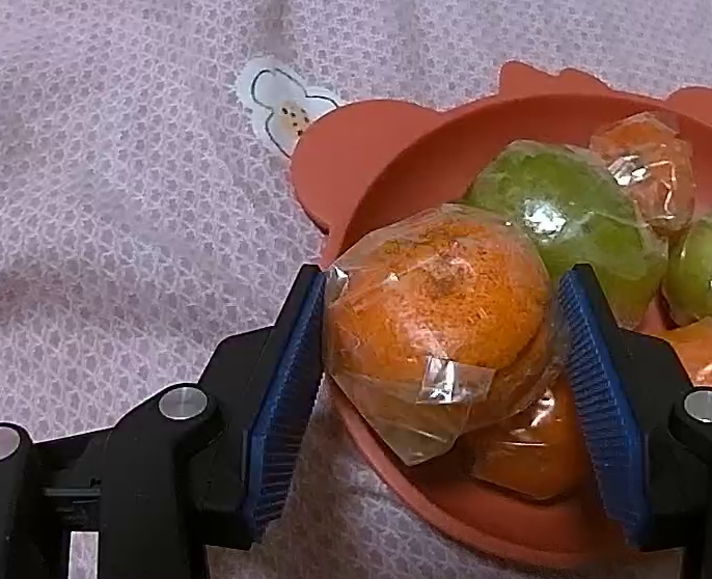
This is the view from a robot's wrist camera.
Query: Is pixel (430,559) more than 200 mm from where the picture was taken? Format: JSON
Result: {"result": false}
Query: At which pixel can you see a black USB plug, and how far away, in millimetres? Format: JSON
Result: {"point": null, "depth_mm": null}
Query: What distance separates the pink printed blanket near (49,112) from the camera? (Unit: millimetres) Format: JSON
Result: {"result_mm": 153}
